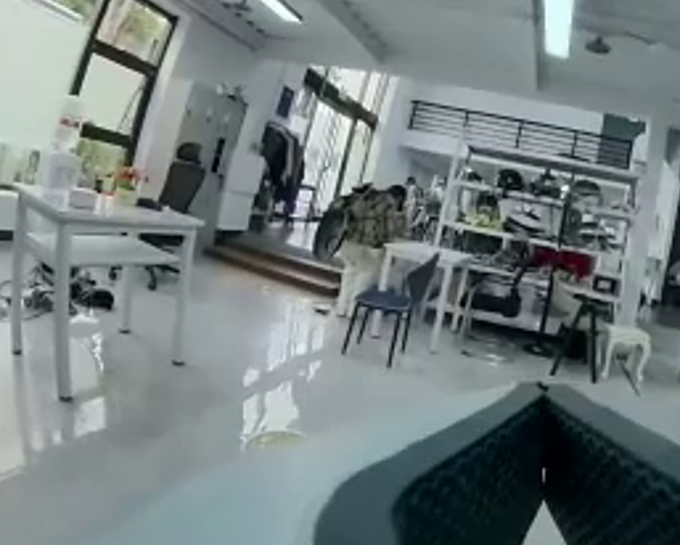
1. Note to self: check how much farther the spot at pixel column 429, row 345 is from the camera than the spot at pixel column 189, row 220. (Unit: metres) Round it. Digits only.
1.1
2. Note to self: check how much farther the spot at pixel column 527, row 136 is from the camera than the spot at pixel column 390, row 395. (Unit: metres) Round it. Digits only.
1.7
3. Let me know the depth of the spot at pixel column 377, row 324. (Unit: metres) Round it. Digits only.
3.4
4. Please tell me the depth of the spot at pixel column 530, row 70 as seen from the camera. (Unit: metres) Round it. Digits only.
3.3
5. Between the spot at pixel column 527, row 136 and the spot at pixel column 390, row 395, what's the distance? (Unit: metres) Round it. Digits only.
3.4
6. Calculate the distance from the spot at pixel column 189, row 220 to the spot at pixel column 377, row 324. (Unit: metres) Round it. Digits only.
1.7
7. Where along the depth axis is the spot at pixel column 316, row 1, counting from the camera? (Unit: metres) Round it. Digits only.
3.3
